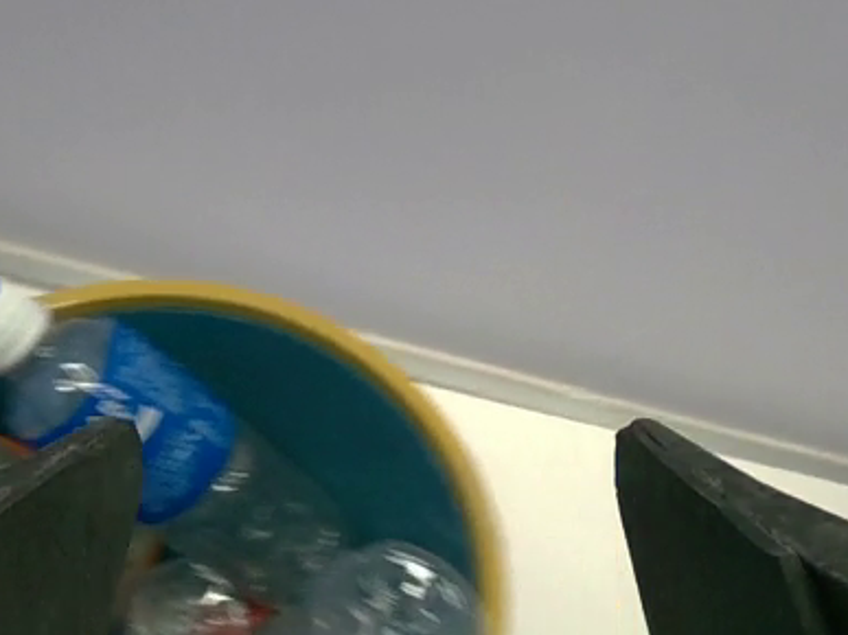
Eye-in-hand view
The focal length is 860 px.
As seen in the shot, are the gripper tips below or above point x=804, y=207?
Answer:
below
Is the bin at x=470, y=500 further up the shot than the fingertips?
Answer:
no
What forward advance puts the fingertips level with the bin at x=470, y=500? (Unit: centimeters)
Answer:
8.7 cm
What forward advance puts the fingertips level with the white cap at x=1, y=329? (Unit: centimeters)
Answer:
12.5 cm
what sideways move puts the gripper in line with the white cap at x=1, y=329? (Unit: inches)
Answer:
left: 5.9 in
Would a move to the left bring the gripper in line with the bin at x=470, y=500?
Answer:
no
